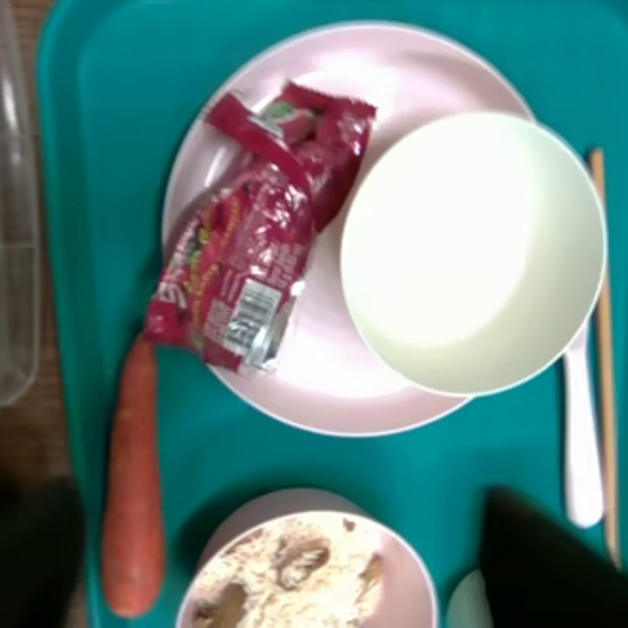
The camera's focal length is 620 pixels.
Operator: Given the gripper's current pointing direction, how far ahead of the fingertips is the orange carrot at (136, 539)? No need to be exact.
Robot: Roughly 0.13 m
Operator: Find the left/right offset of the red wrapper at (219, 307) relative to the tips of the gripper. No need to be exact.
Robot: Left 0.03 m
Operator: If we only count the gripper's forward direction, how far is the red wrapper from the fingertips? No need to be exact.
Robot: Roughly 0.17 m
Operator: aligned with the teal tray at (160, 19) within 0.041 m?
Robot: No
Operator: The round pale pink bowl at (257, 512) is to the right of the end effector, true?
Robot: No
Operator: How far sideways must you move the gripper to be aligned with the orange carrot? No need to be exact.
Robot: Left 0.07 m
Operator: Is the round pale pink bowl at (257, 512) still farther away than 0.07 m along the line the tool tip is pointing?
Robot: Yes
